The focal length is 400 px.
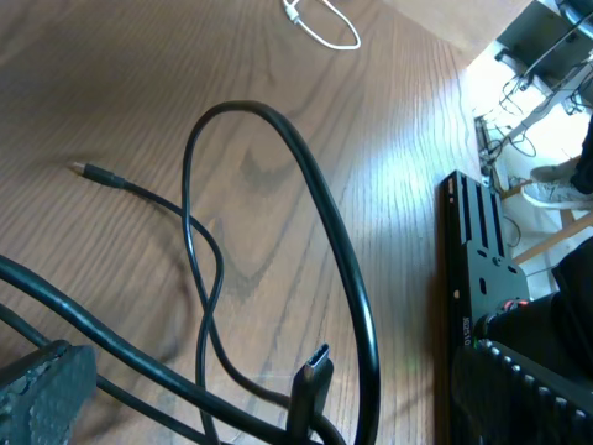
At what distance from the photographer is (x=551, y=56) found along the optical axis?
3247 mm

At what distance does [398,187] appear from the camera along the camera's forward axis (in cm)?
40.5

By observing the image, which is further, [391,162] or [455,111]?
[455,111]

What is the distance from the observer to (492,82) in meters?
3.079

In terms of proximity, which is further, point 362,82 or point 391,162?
point 362,82

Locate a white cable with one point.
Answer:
(346, 46)

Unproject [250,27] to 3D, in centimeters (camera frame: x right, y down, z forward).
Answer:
(-5.1, -21.1, 43.2)

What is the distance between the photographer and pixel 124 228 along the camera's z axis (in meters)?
0.247

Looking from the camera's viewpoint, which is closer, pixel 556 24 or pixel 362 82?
pixel 362 82

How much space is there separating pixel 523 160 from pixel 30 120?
2.878m

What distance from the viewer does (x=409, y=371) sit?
294 millimetres

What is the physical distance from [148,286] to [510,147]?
9.297 ft

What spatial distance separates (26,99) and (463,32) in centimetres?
65.3

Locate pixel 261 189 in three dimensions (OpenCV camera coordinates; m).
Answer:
(-0.028, -0.026, 0.319)

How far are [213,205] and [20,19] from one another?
20.8 cm

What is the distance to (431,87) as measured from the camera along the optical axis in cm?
56.7

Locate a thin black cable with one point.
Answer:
(137,187)

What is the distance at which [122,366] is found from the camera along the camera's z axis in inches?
8.15

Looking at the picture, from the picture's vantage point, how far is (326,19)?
1.721ft
